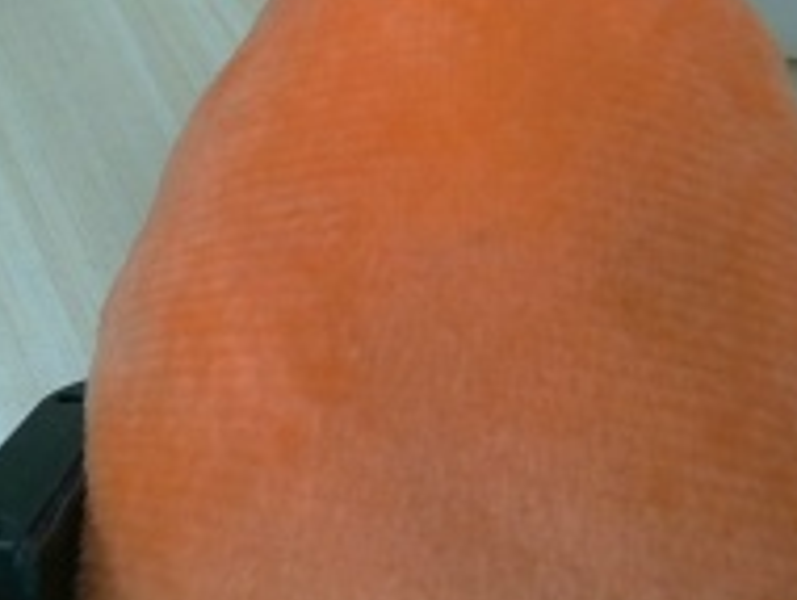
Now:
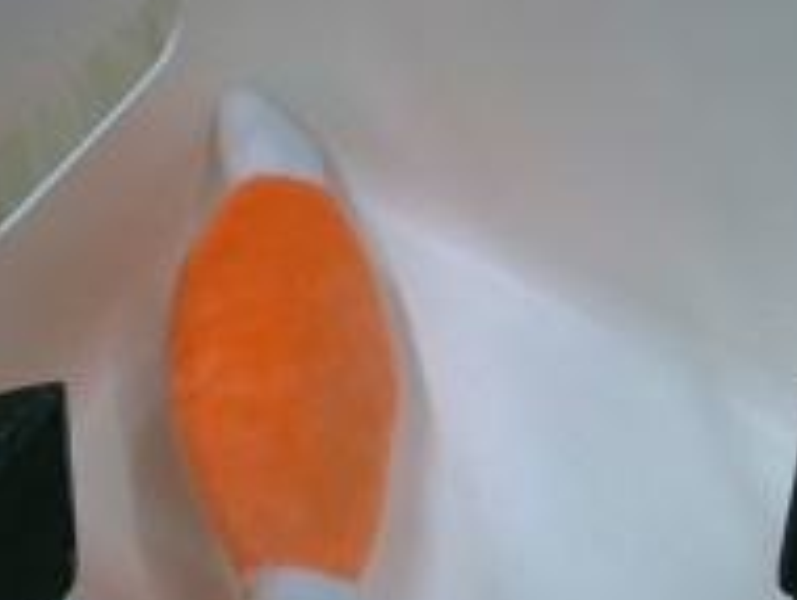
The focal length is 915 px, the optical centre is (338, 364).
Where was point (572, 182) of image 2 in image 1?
out of view
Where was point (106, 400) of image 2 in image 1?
out of view
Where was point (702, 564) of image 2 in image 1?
out of view
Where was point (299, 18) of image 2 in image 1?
out of view
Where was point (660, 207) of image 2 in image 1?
out of view
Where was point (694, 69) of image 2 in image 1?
out of view
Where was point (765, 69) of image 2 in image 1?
out of view
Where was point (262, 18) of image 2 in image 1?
out of view
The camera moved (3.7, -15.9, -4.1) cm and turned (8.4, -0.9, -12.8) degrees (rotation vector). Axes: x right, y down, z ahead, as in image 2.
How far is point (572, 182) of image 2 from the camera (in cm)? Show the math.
Match in image 1: out of view, so can't triangulate
Estimated depth ~ 29.1 cm
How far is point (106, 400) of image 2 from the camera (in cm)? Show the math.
Match in image 1: out of view, so can't triangulate
Estimated depth ~ 29.1 cm
